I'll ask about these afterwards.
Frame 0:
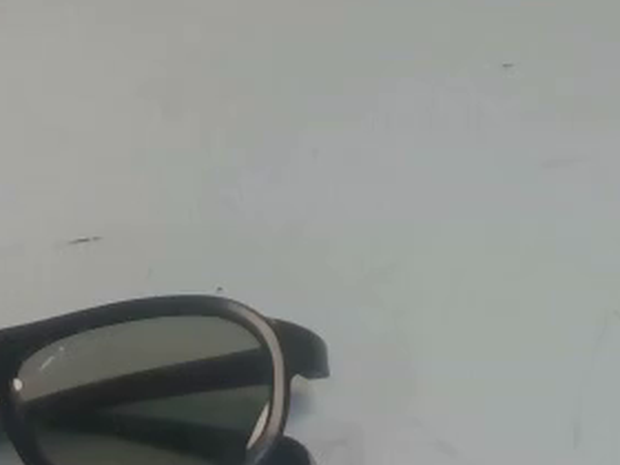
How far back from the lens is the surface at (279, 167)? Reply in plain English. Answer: I'd estimate 39.1cm.
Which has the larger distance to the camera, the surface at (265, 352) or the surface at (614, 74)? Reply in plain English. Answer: Farther: the surface at (614, 74)
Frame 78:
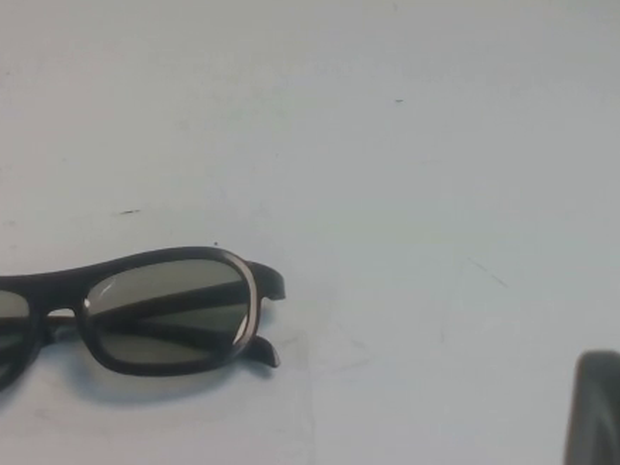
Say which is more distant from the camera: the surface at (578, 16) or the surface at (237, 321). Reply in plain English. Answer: The surface at (578, 16) is further.
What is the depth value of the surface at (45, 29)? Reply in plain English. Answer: Estimated at 50.8cm.
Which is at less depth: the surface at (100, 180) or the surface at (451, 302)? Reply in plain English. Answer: Should be the surface at (451, 302).
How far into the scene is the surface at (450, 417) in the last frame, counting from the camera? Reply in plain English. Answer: Somewhere near 27.6cm.
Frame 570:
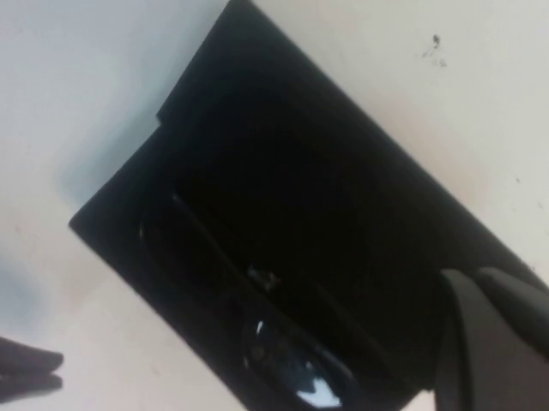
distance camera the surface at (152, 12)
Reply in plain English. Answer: 27.2cm, roughly.
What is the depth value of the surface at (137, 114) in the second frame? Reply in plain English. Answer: Maybe 42.9cm.
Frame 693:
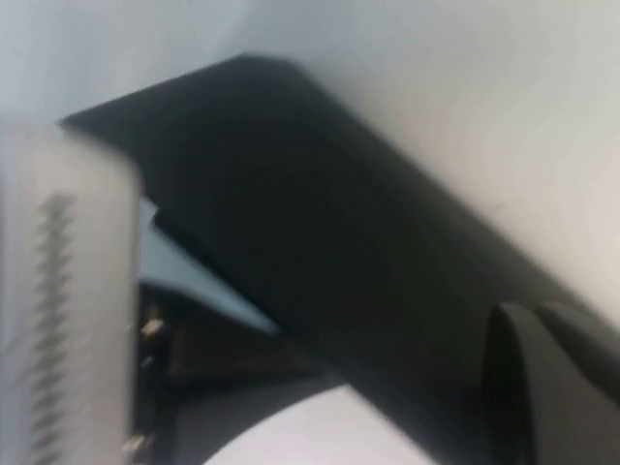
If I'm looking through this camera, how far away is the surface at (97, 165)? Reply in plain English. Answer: About 8.4cm.
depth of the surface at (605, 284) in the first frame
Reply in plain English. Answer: 33.9cm.
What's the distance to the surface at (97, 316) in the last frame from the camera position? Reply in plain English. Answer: Roughly 8.6cm.
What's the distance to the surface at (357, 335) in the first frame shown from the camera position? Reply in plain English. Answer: 33.2cm or so.
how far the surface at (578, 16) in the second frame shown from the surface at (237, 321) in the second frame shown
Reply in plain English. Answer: About 30.0cm, straight-line.
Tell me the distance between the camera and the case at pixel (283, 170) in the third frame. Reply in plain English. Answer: 24.7cm or so.
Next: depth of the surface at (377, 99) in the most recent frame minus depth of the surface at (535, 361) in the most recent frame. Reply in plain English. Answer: Around 9.5cm deeper.
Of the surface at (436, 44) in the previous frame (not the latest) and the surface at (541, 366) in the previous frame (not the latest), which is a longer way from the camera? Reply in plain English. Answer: The surface at (436, 44) in the previous frame (not the latest) sits farther back.
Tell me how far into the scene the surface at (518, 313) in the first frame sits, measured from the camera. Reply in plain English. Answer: It's about 33.3cm away.
